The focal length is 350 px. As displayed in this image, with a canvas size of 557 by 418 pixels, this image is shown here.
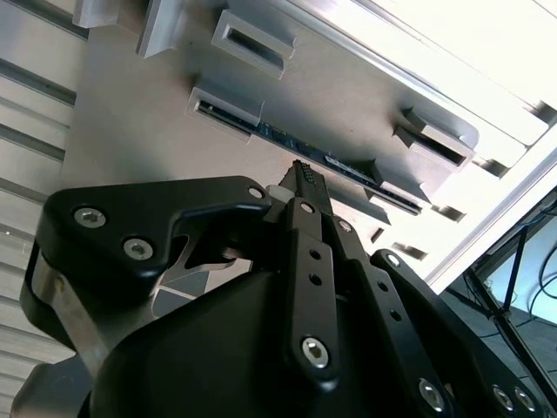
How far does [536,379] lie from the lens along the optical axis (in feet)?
2.97

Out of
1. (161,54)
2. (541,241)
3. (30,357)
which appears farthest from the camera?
(541,241)

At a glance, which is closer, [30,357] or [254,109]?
[254,109]

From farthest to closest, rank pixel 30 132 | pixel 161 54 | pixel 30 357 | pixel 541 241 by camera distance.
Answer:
pixel 541 241 > pixel 30 357 > pixel 30 132 > pixel 161 54

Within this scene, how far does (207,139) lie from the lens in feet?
0.66

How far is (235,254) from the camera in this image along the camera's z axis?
11.1cm

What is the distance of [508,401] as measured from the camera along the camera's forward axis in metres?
0.08

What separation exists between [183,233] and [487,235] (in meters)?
0.23

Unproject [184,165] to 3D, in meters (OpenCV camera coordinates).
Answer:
(-0.057, -0.025, 0.211)

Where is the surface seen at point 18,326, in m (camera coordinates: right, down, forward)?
(-0.231, 0.107, 0.304)

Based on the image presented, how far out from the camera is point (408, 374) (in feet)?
0.23

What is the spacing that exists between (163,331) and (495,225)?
0.816 feet

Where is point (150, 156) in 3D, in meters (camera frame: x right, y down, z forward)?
(-0.076, -0.030, 0.208)

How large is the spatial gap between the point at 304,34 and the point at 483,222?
0.18 m

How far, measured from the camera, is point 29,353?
32.5 cm

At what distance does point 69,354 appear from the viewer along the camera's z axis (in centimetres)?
32.6

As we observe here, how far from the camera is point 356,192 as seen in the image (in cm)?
21.9

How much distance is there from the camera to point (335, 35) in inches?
6.88

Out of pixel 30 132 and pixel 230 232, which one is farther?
pixel 30 132

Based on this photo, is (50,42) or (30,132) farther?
(30,132)

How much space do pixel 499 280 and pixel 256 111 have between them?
1.30m

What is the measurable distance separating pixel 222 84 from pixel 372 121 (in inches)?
3.38

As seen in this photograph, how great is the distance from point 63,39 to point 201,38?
75 mm
